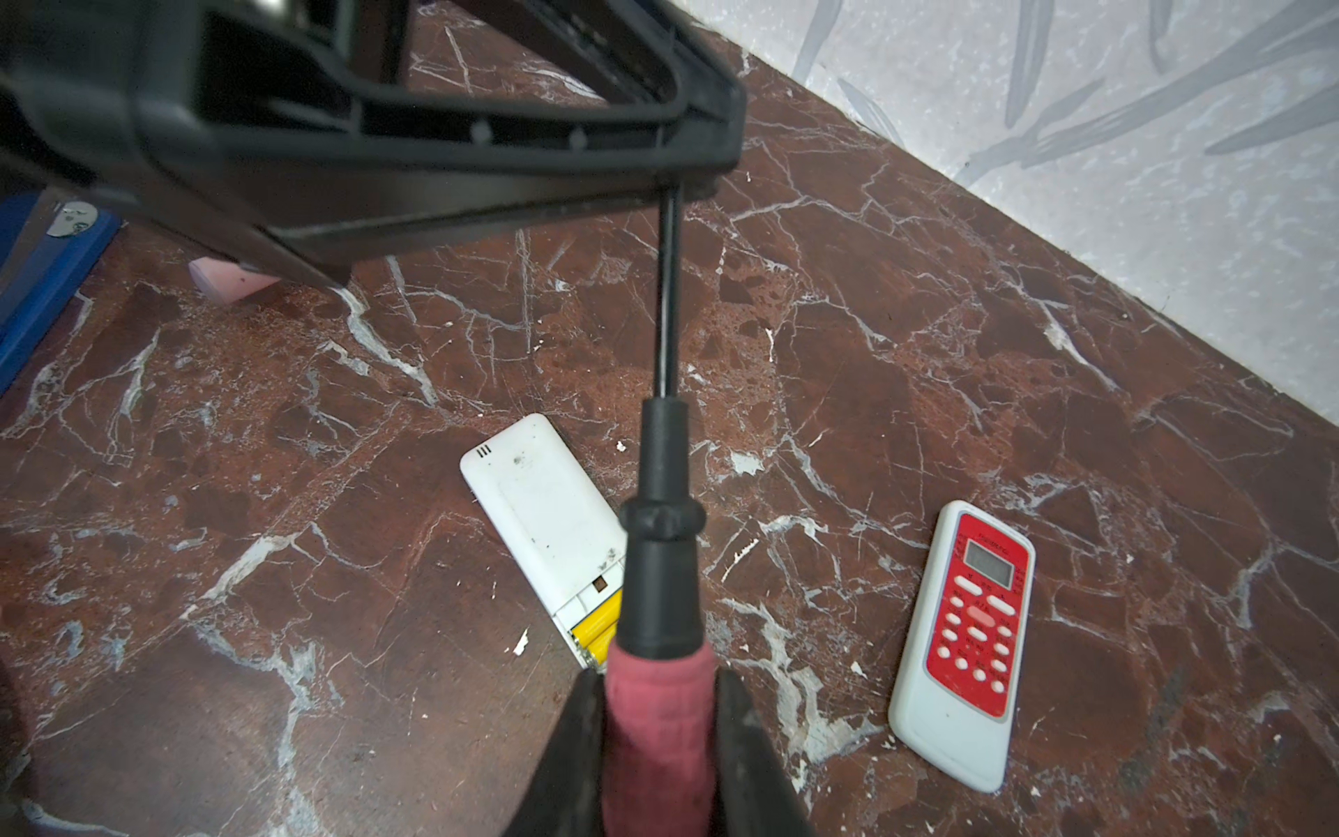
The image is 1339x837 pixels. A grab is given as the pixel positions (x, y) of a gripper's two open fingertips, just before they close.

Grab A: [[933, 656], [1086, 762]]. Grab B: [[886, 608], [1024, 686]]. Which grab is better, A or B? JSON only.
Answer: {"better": "B", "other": "finger_hits_object"}

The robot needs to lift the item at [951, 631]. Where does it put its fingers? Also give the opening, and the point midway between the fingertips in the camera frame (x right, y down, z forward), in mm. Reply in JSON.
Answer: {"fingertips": [[895, 591], [1023, 672]], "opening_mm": 76, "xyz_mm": [170, 108, 261]}

